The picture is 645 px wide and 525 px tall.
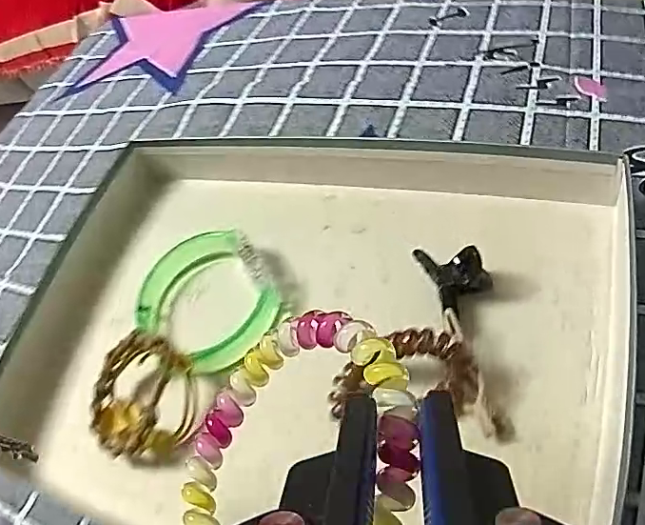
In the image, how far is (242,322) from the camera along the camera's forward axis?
11.04 inches

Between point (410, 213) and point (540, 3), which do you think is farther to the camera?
point (540, 3)

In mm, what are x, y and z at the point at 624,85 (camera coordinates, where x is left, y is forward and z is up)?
(-182, 313, 110)

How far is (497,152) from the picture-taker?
26.5 cm

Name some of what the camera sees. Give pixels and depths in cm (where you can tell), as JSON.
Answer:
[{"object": "gold chain bracelet", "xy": [143, 406]}, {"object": "tray", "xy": [561, 225], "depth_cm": 26.5}, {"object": "pink-and-yellow bead bracelet", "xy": [257, 377]}]

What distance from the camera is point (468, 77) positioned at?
0.35 metres

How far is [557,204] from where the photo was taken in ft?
0.90

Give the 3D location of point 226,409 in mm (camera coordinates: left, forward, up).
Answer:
(24, 141, -36)

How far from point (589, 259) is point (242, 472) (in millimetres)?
182

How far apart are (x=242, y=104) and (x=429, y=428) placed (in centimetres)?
33.3

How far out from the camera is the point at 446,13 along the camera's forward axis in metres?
0.41

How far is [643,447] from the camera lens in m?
0.20

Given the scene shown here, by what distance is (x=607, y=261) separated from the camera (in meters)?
0.25

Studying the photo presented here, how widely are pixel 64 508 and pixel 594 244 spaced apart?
28.6 centimetres

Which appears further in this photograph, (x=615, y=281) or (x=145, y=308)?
(x=145, y=308)

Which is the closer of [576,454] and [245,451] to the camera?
[576,454]

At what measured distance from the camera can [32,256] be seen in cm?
37.0

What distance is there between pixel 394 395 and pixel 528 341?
13.1cm
